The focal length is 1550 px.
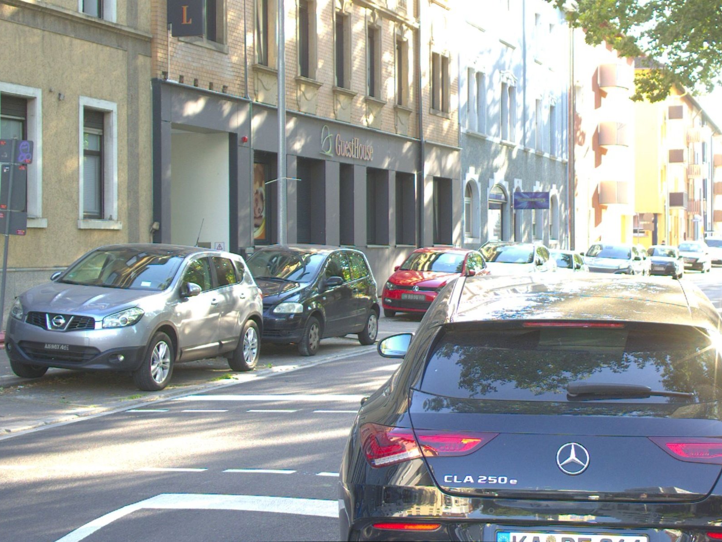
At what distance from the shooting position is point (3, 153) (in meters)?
22.5

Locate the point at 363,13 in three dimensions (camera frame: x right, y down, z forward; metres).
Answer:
(0.07, -6.27, 37.96)

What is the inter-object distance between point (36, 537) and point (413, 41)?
114 feet

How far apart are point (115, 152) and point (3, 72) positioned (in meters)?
3.93

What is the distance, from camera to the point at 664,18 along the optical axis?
44.9 m

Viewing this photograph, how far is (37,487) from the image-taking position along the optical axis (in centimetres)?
1057

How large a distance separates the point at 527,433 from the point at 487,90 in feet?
148

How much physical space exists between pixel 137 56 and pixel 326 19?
31.8ft

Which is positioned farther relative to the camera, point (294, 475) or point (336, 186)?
point (336, 186)

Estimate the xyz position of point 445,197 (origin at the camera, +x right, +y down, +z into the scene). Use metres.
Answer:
(2.55, -2.21, 46.56)

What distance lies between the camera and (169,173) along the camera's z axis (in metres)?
27.5

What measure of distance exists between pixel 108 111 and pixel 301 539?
18.4 meters

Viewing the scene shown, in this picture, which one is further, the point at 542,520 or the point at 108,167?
the point at 108,167

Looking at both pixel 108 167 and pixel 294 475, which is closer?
pixel 294 475

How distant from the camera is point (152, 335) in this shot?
55.5ft

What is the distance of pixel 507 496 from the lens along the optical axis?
16.6 feet

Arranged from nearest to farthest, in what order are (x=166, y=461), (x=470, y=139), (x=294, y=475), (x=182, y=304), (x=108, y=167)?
(x=294, y=475) → (x=166, y=461) → (x=182, y=304) → (x=108, y=167) → (x=470, y=139)

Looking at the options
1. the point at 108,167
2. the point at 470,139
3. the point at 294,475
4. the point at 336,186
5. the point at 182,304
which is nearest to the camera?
the point at 294,475

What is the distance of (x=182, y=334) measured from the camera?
1762 cm

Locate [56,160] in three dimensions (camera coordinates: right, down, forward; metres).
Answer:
(-4.71, -1.69, 23.95)

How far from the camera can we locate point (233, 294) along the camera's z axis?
18882 millimetres

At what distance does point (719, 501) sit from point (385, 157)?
1350 inches

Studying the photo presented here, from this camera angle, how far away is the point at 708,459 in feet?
16.8
